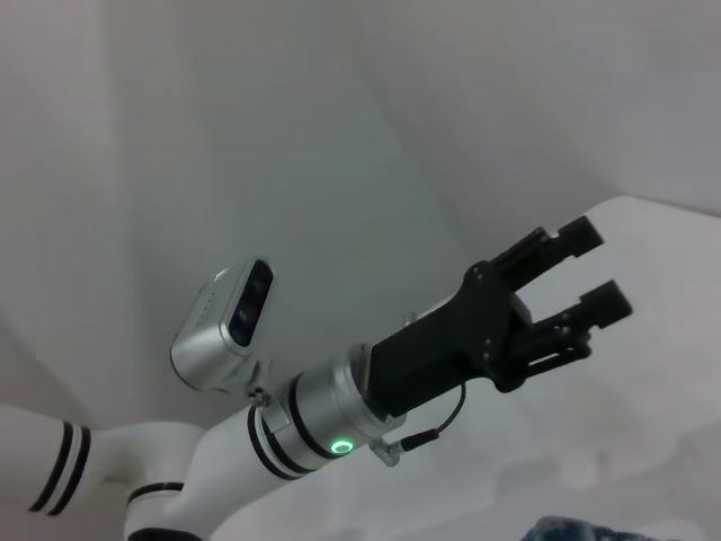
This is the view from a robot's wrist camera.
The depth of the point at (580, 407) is 53 cm.
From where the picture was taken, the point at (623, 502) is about 43 cm away.
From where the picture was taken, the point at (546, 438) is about 52 cm away.
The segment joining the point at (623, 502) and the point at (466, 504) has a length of 11 cm.
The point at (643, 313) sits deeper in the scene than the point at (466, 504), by 8 cm.
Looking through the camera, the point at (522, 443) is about 53 cm away.
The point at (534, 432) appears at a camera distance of 53 cm.
